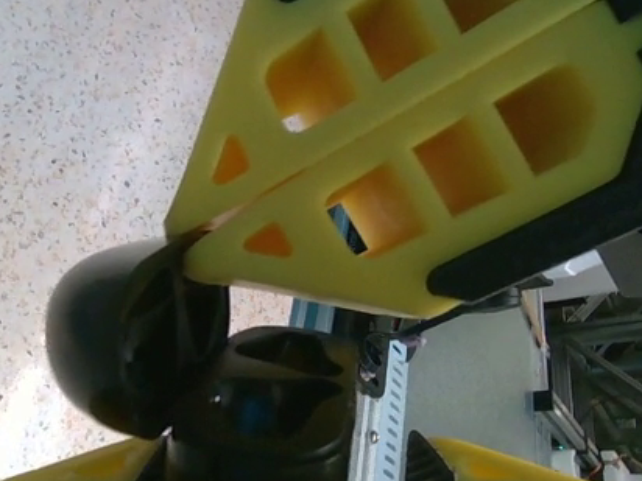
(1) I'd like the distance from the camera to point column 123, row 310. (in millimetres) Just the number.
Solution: 69
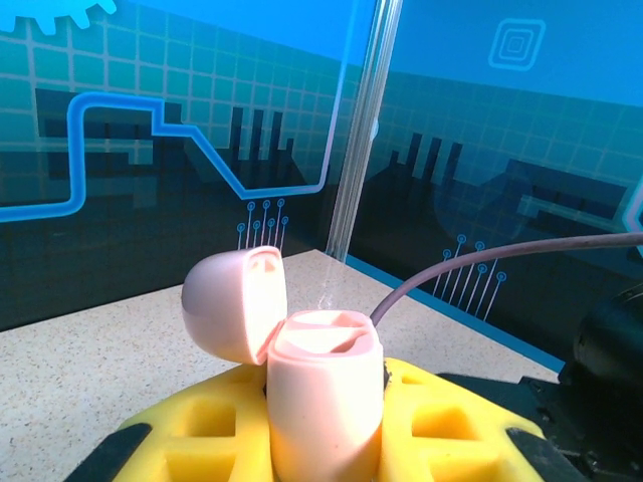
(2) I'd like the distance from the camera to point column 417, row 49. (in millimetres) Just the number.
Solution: 752
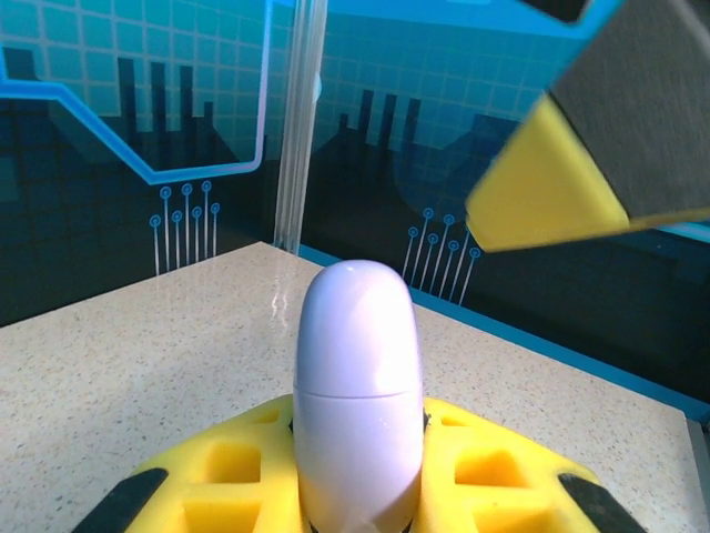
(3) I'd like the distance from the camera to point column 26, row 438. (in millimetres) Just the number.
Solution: 359
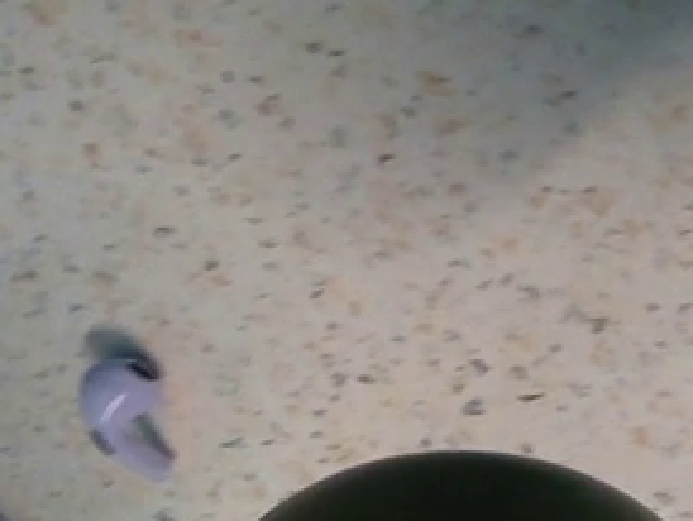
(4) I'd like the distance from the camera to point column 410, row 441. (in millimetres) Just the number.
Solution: 187
